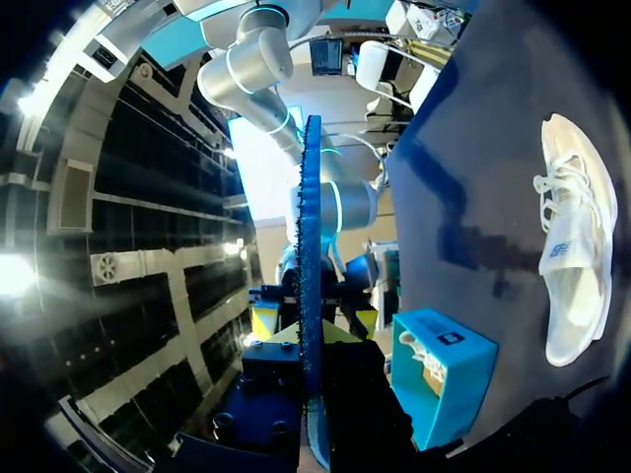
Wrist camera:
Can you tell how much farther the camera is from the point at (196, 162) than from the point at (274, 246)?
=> 5.3 ft
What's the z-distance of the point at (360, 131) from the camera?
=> 6.3 ft
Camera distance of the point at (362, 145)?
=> 6.7 ft
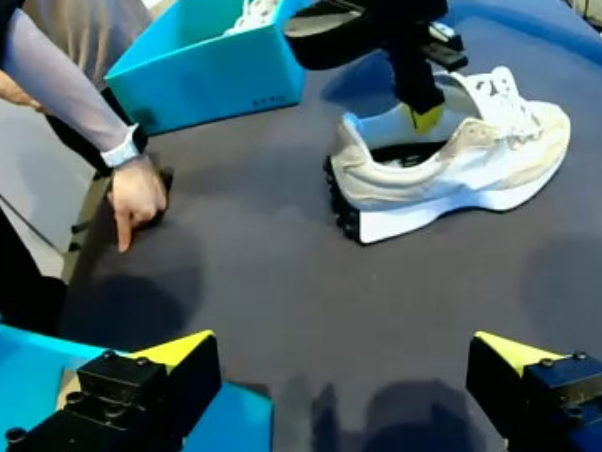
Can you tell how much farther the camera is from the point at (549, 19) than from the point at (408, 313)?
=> 0.7 ft
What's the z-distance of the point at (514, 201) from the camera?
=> 1.0 ft
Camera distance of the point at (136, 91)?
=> 1.6 ft
